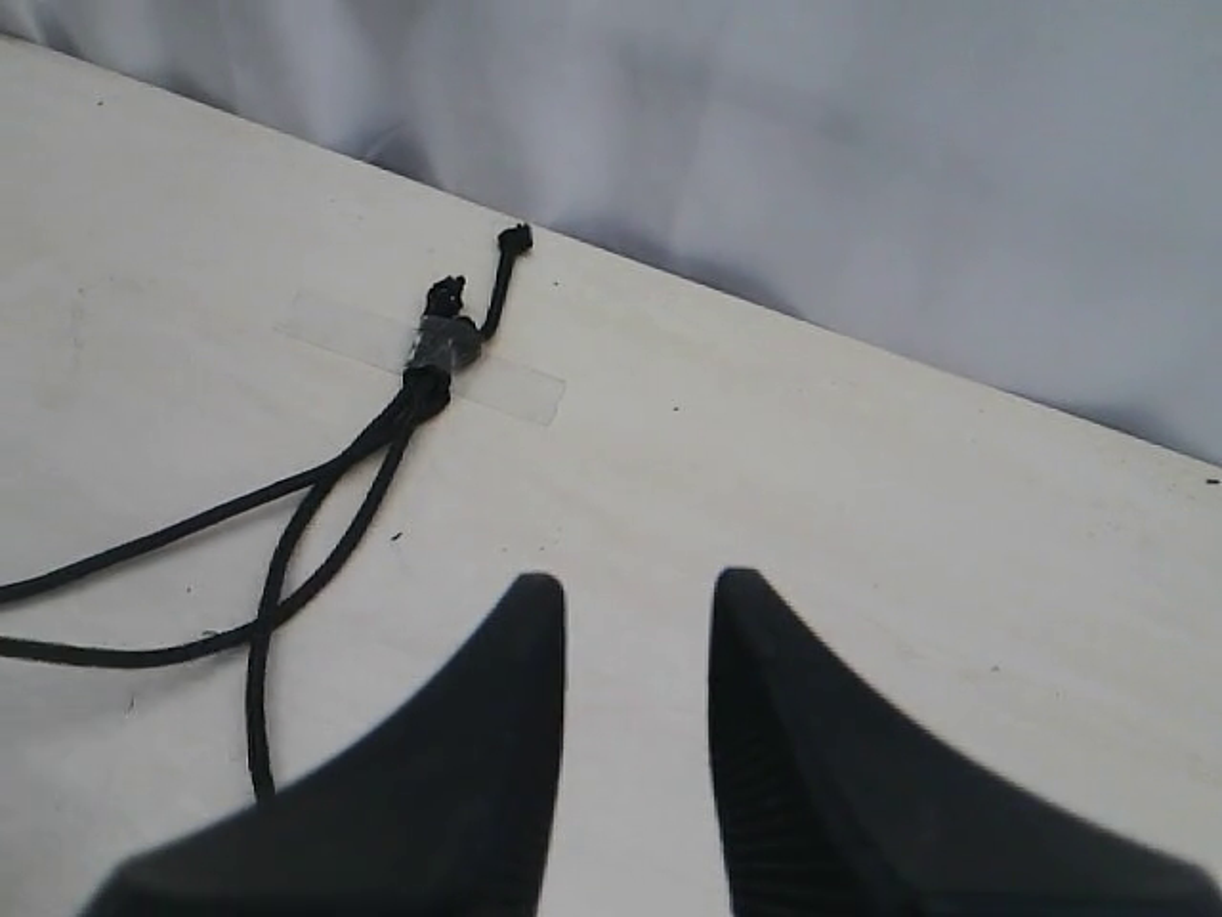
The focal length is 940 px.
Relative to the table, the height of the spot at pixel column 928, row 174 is 0.106 meters.
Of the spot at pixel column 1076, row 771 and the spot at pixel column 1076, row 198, the spot at pixel column 1076, row 771 is lower.
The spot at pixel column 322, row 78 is 0.042 meters above the table.
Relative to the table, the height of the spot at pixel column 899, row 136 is 0.120 meters.
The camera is 0.355 meters above the table.
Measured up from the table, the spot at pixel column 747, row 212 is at 0.051 meters.
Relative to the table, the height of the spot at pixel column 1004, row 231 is 0.091 meters.
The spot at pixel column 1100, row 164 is 0.137 meters above the table.
